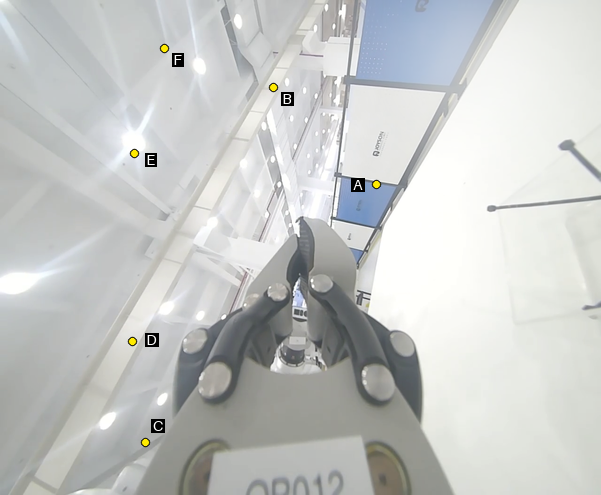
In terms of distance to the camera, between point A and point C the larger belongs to point C.
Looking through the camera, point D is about five hundred thirty centimetres away.
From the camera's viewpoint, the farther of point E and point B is point B.
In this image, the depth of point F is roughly five hundred thirty centimetres.
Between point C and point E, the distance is eight hundred forty-three centimetres.
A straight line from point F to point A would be six hundred forty-seven centimetres long.
